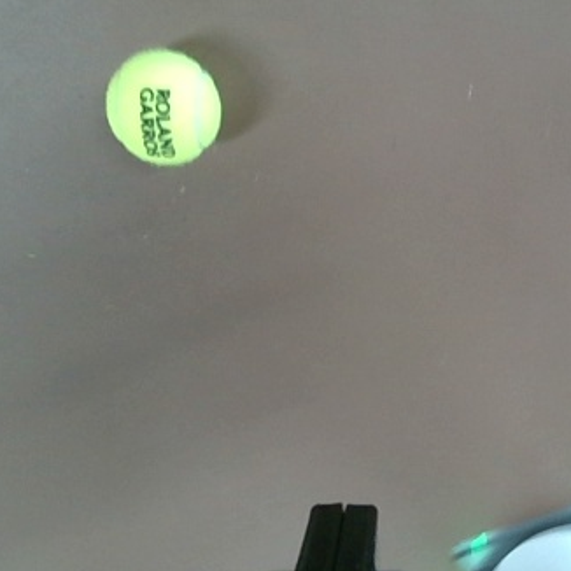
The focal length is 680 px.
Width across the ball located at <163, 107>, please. My estimate is 6.7 centimetres.
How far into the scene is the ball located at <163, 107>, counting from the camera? It's roughly 39.5 centimetres from the lens.
